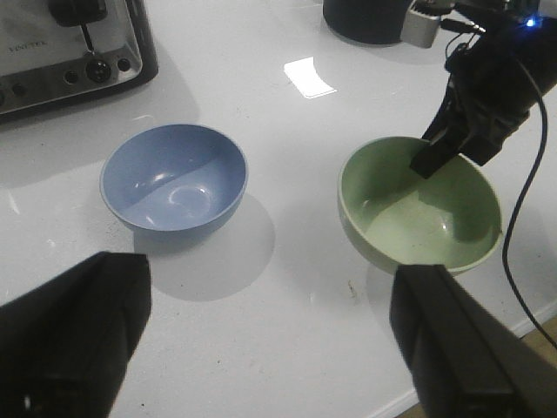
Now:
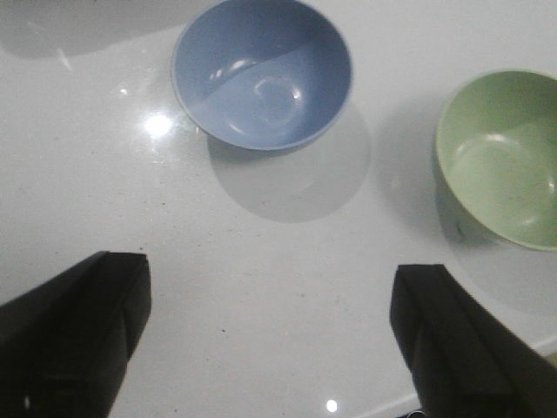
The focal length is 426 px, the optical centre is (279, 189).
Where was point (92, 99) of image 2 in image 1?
[31, 217]
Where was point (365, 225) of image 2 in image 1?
[273, 294]
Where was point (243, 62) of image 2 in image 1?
[163, 175]
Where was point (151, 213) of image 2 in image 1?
hidden
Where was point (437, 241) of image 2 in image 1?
[334, 301]
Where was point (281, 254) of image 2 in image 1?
[198, 328]
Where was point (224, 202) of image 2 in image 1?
hidden
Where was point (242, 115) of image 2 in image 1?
[163, 217]
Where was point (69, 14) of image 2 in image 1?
[17, 155]
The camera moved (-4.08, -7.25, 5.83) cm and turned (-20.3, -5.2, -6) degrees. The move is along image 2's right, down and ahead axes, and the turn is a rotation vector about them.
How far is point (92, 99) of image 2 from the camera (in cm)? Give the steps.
Match in image 1: (31, 217)
Lens distortion: small
With the camera's turn undone = (31, 217) rotated by (20.3, 5.2, 6) degrees = (76, 40)
Disparity in y = 40 - 99 = -59 px
Pixels from centre = 40 - 189 = -149 px
Depth = (focal length * move down - pixels from centre * move ahead) / disparity = (426 * (-7.25) - (-149) * 5.83) / (-59) = (-3088.5 - (-868.67)) / (-59) = -2219.83 / (-59) = 37.6 cm
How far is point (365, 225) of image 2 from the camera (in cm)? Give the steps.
Match in image 1: (273, 294)
Lens distortion: small
With the camera's turn undone = (273, 294) rotated by (20.3, 5.2, 6) degrees = (309, 142)
Disparity in y = 142 - 225 = -83 px
Pixels from centre = 142 - 189 = -47 px
Depth = (focal length * move down - pixels from centre * move ahead) / disparity = (426 * (-7.25) - (-47) * 5.83) / (-83) = (-3088.5 - (-274.01)) / (-83) = -2814.49 / (-83) = 33.9 cm
